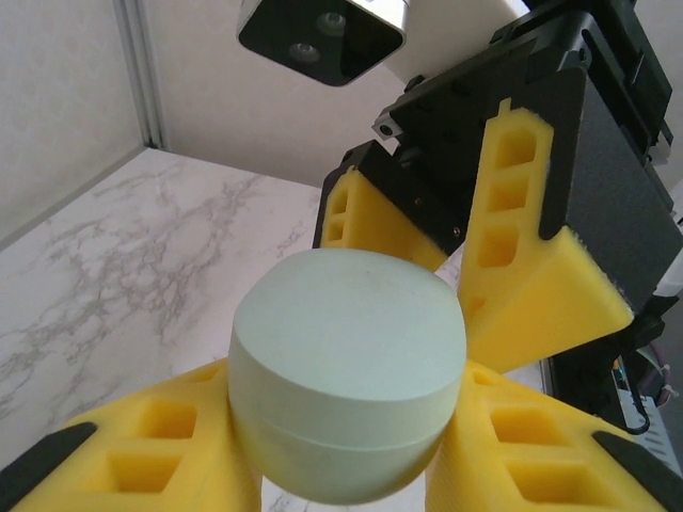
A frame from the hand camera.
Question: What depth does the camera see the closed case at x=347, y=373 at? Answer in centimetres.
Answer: It's roughly 5.8 centimetres from the lens.

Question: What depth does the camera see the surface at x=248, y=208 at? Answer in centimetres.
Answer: It's roughly 68.0 centimetres from the lens.

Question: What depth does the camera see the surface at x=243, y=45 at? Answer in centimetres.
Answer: It's roughly 13.1 centimetres from the lens.

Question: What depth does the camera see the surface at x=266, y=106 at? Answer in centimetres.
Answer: It's roughly 75.8 centimetres from the lens.

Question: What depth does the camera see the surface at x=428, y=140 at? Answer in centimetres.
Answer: It's roughly 16.3 centimetres from the lens.

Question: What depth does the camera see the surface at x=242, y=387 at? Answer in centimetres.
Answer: It's roughly 6.3 centimetres from the lens.

